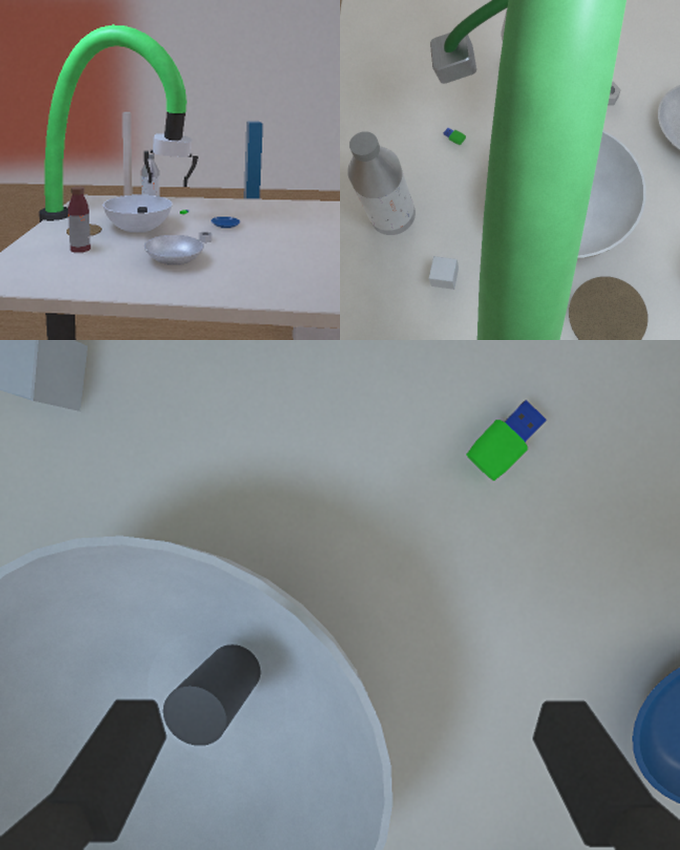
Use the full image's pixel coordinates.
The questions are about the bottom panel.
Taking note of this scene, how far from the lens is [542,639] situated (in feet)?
0.674

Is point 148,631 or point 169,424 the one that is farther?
point 148,631

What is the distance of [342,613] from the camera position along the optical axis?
0.703 ft

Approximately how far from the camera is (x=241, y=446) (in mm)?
200

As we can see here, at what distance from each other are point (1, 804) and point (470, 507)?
0.256 m

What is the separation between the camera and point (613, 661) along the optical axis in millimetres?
204

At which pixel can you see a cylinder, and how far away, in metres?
(211, 695), 0.176 metres

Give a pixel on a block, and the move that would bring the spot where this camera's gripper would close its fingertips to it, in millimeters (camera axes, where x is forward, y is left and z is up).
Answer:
(44, 370), offset (74, 125, 124)

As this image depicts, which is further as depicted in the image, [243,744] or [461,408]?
[243,744]

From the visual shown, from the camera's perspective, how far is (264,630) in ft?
0.702

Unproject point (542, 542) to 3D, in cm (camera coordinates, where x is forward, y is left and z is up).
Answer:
(19.4, -9.2, 2.4)

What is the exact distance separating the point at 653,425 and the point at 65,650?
0.929ft

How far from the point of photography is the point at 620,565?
0.631ft

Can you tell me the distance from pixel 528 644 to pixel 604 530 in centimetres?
6.1

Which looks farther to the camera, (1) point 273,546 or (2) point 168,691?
(2) point 168,691

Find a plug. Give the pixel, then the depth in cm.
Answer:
(505, 441), 17.6 cm

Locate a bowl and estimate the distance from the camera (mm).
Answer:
[144, 645], 226 mm

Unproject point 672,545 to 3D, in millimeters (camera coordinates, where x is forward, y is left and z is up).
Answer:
(188, -146, 22)

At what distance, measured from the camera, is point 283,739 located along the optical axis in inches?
9.12

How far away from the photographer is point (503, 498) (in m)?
0.191

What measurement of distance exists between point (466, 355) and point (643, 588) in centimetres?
13.0
